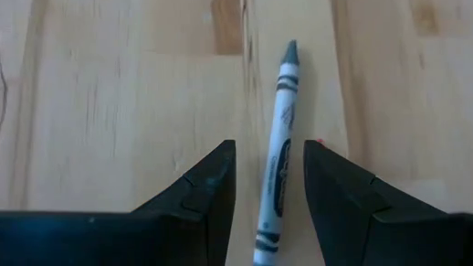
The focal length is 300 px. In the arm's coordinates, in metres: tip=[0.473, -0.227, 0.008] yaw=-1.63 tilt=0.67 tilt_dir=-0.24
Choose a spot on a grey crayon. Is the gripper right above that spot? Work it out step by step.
Grey crayon: at (281, 134)
Spot straight below the gripper: (270, 157)
Gap right in the picture ~ 0.005 m
Gap up in the picture ~ 0.009 m
Picture right, in the arm's axes = (cos(yaw), sin(yaw)) = (cos(-1.63), sin(-1.63)) = (-0.059, -0.998)
Picture up, in the arm's axes = (-sin(yaw), cos(yaw)) = (0.998, -0.059)
Move = gap right * picture right + gap up * picture up = 0.005 * (-0.059, -0.998) + 0.009 * (0.998, -0.059) = (0.009, -0.006) m
Goal = tip + move = (0.473, -0.227) + (0.009, -0.006) = (0.482, -0.233) m
Distance to move = sqrt(0.009**2 + (-0.006)**2) = 0.011 m
Lined up (within 0.02 m)? 0.011 < 0.02, so yes
